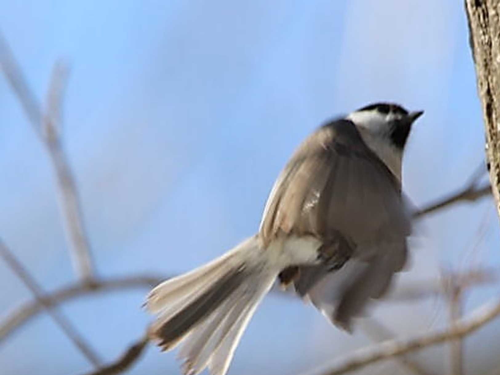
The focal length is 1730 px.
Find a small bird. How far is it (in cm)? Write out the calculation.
Location: (301, 241)
Opposite edges: (180, 352), (422, 113)
Apparent size = √((422 - 180)² + (352 - 113)²) = 340 px
Real size ≈ 11.9 cm
Depth = focal length · real size / apparent size = 1730 · 11.9 / 340 = 60.5 cm
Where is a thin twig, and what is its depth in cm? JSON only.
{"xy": [332, 374], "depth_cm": 68.8}
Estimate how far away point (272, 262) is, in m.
0.633
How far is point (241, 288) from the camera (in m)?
0.634
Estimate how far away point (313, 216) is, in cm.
58.0
